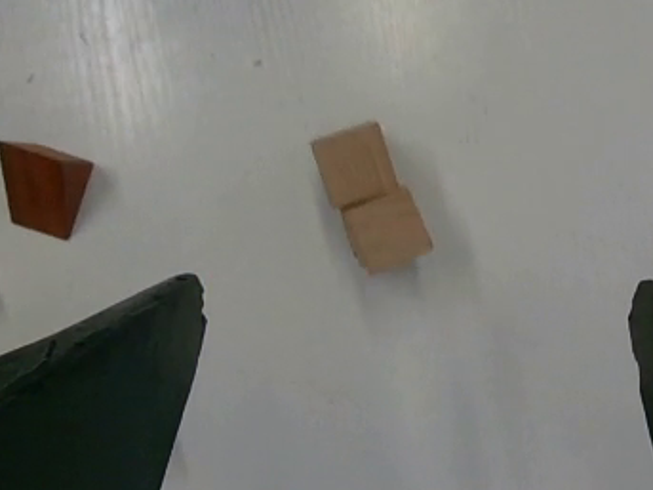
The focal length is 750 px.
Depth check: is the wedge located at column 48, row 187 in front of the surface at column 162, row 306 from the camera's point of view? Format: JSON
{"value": false}
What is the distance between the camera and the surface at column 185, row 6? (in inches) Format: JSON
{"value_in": 15.1}
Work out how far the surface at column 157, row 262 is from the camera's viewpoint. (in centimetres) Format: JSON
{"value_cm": 39.8}
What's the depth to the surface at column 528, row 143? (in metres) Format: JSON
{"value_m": 0.380}
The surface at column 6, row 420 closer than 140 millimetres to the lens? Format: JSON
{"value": true}
